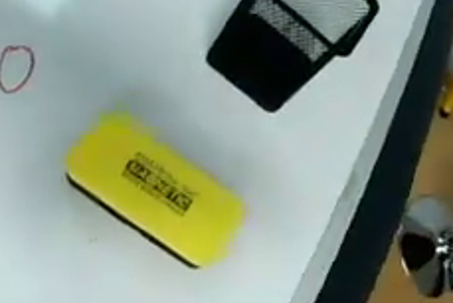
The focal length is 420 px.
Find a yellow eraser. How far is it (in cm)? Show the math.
Position in the image: (131, 173)
Endpoints: (83, 136), (229, 245)
Apparent size = sqrt((229 - 83)**2 + (245 - 136)**2) = 182 px
True size ~ 11.1 cm
Distance = focal length * true size / apparent size = 420 * 11.1 / 182 = 25.6 cm
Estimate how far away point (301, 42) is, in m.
0.244
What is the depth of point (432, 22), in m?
0.465
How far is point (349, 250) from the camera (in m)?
0.330
